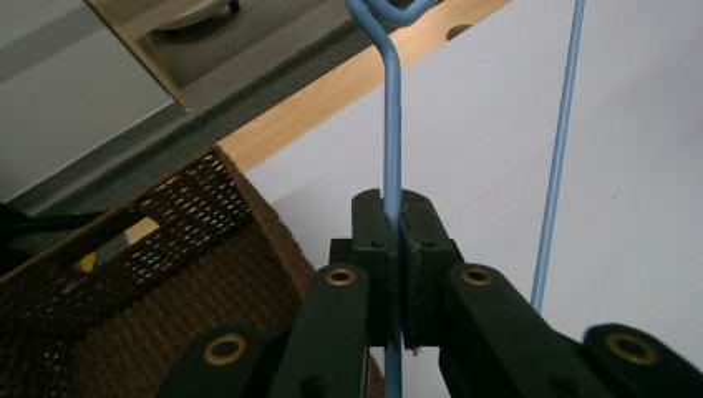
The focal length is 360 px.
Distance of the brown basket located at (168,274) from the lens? About 0.40m from the camera.
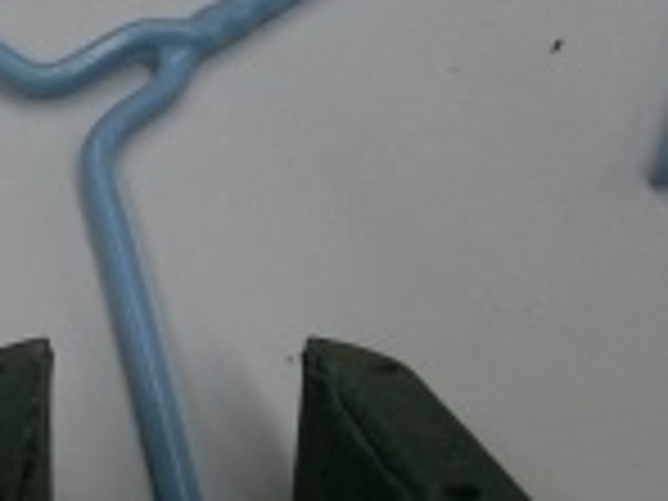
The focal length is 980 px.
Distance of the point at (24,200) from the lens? About 0.12m from the camera.
